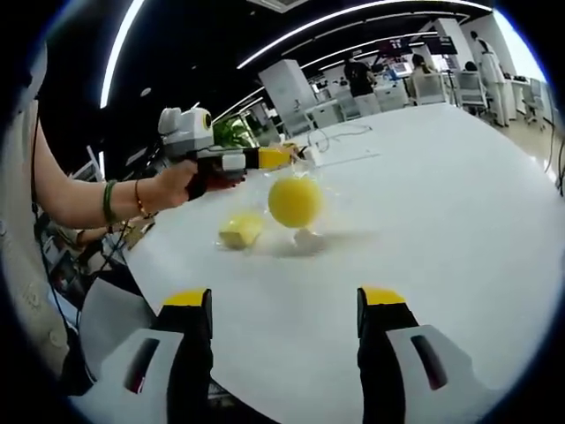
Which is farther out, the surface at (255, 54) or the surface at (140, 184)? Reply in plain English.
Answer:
Out of the surface at (255, 54) and the surface at (140, 184), the one further from the camera is the surface at (255, 54).
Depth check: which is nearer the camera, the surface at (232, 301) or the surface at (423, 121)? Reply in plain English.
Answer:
When the surface at (232, 301) and the surface at (423, 121) are compared by distance to the camera, the closer is the surface at (232, 301).
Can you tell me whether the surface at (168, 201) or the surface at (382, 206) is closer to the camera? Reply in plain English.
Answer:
Looking at the surface at (168, 201) and the surface at (382, 206), the camera sits closer to the surface at (168, 201).
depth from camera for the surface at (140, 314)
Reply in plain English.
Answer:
The estimated depth of the surface at (140, 314) from the camera is 0.313 metres.
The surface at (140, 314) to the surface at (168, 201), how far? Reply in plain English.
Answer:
Going straight from the surface at (140, 314) to the surface at (168, 201) covers 0.346 metres.
